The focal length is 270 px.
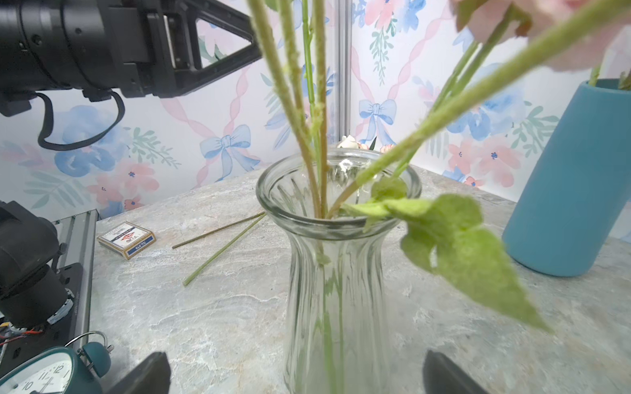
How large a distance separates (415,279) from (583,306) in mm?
186

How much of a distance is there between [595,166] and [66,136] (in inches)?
33.06

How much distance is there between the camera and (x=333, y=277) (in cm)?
16.9

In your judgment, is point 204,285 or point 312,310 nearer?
point 312,310

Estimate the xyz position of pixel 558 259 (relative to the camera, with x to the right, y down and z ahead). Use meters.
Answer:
(0.307, 0.076, 0.365)

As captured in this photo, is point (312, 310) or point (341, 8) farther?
point (341, 8)

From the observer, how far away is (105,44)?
0.176 meters

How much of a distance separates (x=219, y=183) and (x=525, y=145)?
648 millimetres

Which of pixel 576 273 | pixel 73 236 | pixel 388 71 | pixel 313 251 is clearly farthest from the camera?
pixel 388 71

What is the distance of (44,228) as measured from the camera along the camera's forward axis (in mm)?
305

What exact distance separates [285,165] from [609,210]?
37.8cm

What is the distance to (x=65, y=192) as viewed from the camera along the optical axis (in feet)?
1.824

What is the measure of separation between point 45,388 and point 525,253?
57.2 centimetres

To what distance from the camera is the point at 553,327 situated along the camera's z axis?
1.049ft

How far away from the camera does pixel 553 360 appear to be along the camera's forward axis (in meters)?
0.288

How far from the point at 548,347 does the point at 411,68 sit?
0.581 meters

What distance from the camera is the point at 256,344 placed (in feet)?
1.008

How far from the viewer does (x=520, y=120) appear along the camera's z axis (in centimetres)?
53.5

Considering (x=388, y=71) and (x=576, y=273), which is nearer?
(x=576, y=273)

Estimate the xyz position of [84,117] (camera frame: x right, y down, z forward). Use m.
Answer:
(-0.475, -0.153, 0.531)

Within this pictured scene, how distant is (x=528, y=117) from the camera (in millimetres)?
523

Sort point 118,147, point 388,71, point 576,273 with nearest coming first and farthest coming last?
point 576,273
point 118,147
point 388,71

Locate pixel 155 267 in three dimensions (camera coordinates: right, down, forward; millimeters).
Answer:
(-264, 110, 423)
